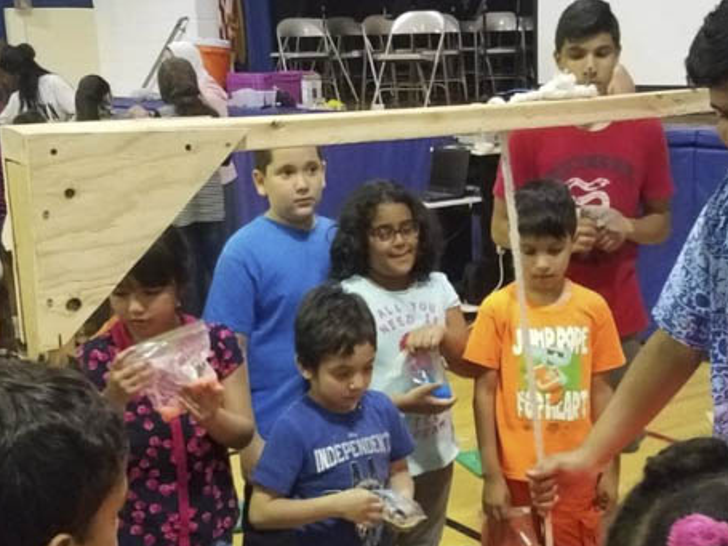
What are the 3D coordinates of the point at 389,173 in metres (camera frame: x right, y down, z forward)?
(0.15, -0.56, 6.56)

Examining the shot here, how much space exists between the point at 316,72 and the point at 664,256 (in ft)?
13.9

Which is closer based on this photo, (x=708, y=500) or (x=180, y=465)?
(x=708, y=500)

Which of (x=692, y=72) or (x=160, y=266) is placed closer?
(x=692, y=72)

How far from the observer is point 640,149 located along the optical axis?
9.90 feet

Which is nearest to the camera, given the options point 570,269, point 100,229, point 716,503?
point 716,503

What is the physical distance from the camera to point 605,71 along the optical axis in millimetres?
3138

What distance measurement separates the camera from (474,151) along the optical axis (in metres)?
6.11

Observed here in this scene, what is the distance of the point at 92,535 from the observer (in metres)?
1.11

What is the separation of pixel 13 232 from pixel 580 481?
1370 millimetres

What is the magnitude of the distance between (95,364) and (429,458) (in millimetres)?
856

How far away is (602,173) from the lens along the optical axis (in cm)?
300

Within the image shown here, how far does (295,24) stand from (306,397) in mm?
7664

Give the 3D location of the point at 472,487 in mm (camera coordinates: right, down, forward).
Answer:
(380, 746, 3982)

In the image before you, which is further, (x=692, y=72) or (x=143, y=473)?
(x=143, y=473)

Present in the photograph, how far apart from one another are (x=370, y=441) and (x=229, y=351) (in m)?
0.33

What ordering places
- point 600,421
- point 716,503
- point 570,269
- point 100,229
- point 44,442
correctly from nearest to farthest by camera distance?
point 716,503
point 44,442
point 100,229
point 600,421
point 570,269

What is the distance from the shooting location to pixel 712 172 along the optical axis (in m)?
5.22

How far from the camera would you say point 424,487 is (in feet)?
8.84

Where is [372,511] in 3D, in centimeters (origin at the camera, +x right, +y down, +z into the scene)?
(2, 44, 214)

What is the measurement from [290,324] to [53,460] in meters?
1.59

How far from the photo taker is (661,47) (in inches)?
260

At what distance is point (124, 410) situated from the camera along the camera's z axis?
2104 mm
